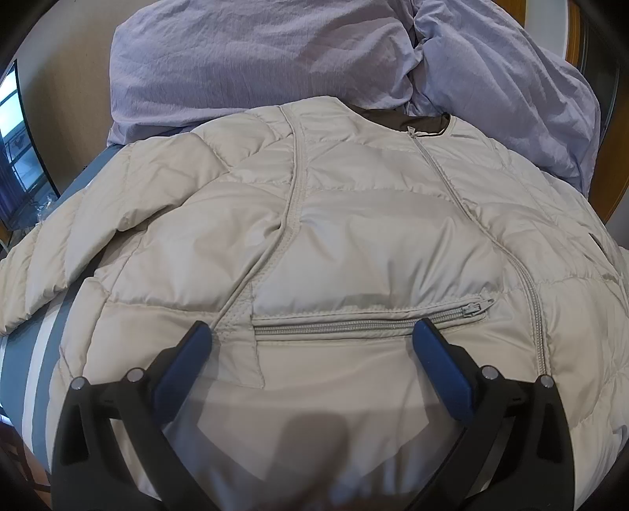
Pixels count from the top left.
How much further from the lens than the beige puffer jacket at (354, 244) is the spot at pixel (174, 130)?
0.210 m

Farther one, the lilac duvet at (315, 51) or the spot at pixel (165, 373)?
The lilac duvet at (315, 51)

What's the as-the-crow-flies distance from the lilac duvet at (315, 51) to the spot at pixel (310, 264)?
0.345 m

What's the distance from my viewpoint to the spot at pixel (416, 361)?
0.098 m

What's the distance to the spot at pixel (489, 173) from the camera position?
0.229 m

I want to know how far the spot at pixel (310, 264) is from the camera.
0.110 m

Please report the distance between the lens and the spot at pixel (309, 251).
0.117 m

